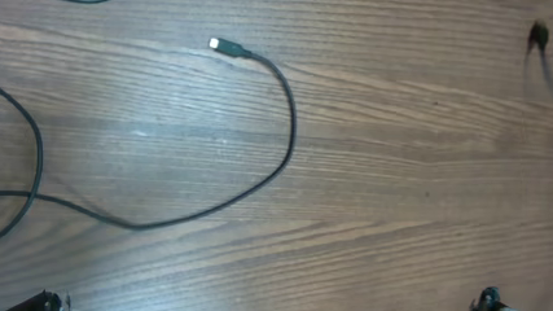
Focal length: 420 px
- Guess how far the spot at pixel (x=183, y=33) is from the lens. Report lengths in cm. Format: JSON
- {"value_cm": 39.2}
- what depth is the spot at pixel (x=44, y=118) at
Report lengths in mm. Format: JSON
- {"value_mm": 354}
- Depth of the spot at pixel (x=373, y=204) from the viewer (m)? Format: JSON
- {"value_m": 0.482}
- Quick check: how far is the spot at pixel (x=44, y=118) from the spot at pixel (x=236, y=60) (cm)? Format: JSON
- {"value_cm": 17.9}
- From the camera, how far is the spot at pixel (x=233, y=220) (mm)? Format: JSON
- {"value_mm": 422}
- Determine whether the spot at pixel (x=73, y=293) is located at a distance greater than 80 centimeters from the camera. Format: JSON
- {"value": false}
